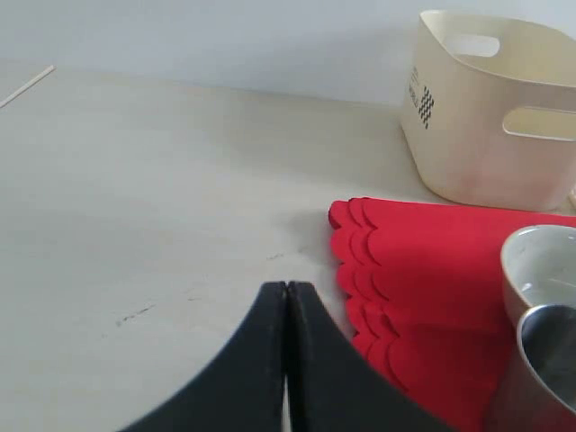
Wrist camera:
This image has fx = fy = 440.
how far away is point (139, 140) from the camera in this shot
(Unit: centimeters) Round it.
approximately 52 centimeters

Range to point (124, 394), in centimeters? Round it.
approximately 27 centimeters

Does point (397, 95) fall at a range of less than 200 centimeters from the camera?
yes

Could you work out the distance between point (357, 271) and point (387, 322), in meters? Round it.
approximately 0.06 meters

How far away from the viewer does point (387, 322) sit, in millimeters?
approximately 323 millimeters

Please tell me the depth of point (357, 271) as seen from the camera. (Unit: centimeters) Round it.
approximately 37 centimeters

